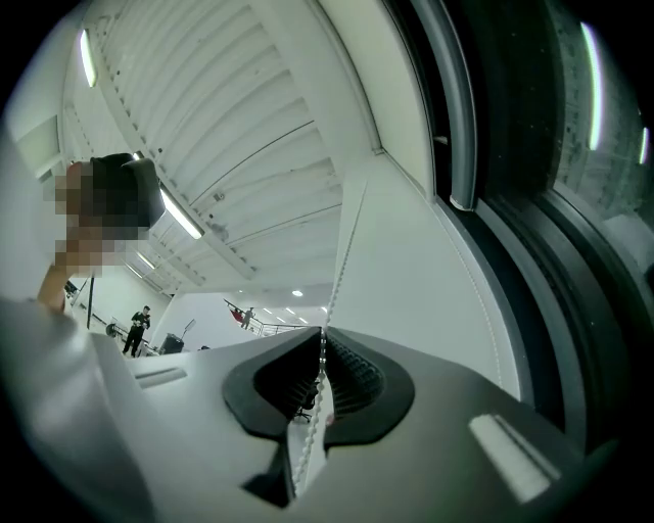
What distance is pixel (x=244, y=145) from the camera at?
I'd estimate 99.0cm.

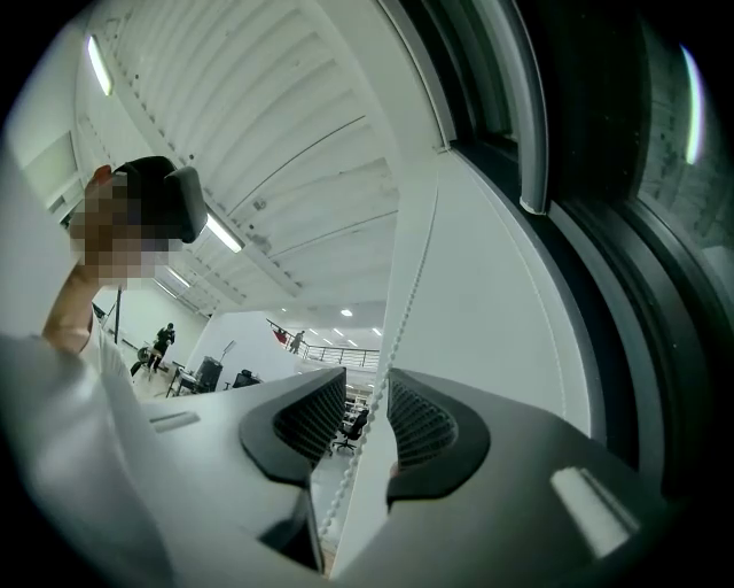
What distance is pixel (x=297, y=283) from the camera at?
I'd estimate 237.5cm.

